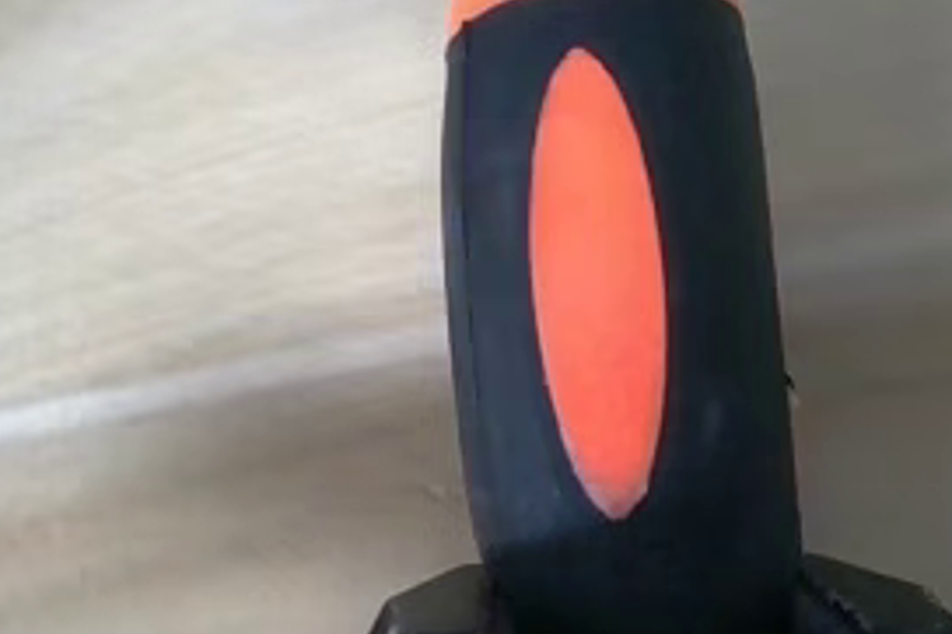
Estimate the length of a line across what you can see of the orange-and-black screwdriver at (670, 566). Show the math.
Physical size ≈ 2.1 cm
Opposite edges: (496, 585), (799, 553)
Apparent size = √((799 − 496)² + (585 − 553)²) = 305 px
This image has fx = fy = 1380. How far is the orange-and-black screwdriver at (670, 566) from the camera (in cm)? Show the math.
Distance from the camera = focal length × physical size ÷ apparent size = 1380 × 2.1 ÷ 305 = 9.5 cm
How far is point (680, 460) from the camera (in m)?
0.089
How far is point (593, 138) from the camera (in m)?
0.092
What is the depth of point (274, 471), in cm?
12.6
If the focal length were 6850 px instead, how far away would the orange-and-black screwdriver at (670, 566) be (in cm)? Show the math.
Distance from the camera = focal length × physical size ÷ apparent size = 6850 × 2.1 ÷ 305 = 47.2 cm
